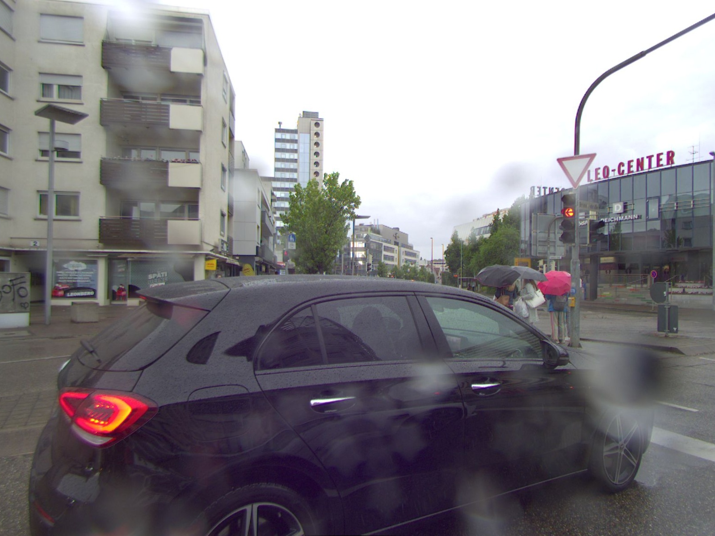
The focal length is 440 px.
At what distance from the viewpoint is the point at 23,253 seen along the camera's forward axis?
22084 millimetres

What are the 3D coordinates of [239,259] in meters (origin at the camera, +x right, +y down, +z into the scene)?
(-7.69, -0.51, 28.65)

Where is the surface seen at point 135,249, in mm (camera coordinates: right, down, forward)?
(-10883, -856, 21503)

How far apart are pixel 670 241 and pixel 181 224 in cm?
4002

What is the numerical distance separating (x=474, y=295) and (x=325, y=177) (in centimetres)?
2968

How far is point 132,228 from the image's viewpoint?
2138 centimetres

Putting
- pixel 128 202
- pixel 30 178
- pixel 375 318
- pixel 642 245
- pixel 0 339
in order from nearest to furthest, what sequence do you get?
pixel 375 318 → pixel 0 339 → pixel 30 178 → pixel 128 202 → pixel 642 245

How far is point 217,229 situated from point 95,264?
699cm

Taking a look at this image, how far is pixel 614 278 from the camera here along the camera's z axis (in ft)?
161

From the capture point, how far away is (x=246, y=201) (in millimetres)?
32259

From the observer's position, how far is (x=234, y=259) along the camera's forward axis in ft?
85.9

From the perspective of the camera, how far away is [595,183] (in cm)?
984

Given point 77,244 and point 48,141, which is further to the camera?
point 77,244

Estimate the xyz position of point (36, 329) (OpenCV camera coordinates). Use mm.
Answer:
(-8361, 1539, 11420)

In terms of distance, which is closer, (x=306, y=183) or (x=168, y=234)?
(x=168, y=234)

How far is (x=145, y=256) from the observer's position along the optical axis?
21838mm

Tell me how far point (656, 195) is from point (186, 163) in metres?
39.9

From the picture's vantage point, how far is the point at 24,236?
21.2 metres

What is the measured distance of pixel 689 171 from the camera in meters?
38.0

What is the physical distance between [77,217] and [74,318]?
1026cm

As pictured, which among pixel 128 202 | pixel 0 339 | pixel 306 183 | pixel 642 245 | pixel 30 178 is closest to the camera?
pixel 0 339

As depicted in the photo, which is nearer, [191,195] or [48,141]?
[48,141]

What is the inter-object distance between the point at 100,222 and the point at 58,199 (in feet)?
21.2
